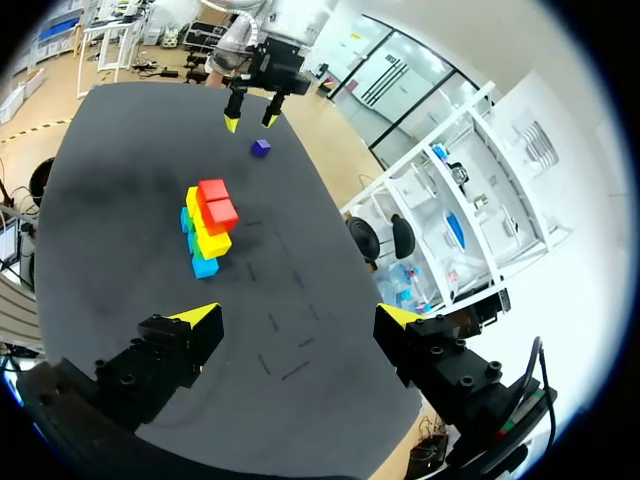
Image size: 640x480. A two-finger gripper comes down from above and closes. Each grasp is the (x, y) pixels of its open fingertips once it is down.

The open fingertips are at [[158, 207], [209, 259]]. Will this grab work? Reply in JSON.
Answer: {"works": false, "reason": "misses"}

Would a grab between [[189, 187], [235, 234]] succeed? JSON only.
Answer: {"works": true}

